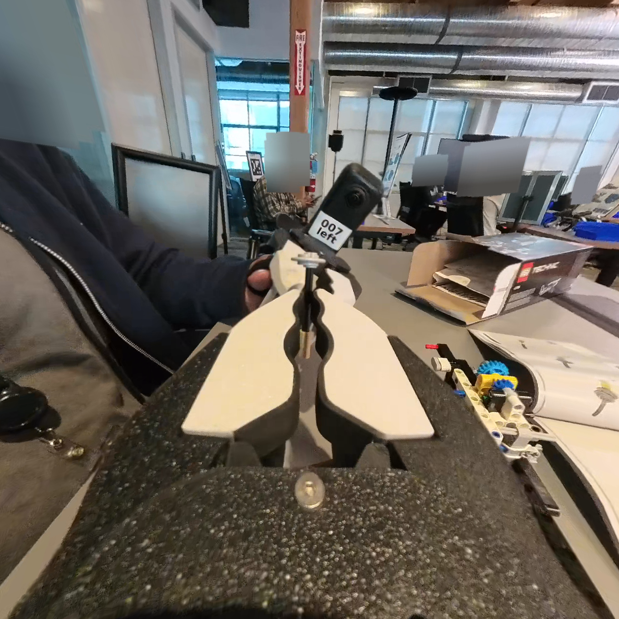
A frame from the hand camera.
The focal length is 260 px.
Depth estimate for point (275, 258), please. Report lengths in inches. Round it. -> 7 inches
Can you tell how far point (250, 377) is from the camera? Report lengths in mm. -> 78 millimetres
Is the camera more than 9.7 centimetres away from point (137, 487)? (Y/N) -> N
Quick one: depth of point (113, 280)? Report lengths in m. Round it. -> 0.29 metres
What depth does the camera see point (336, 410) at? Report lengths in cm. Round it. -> 7 centimetres
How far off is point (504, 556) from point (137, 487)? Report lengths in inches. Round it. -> 3 inches
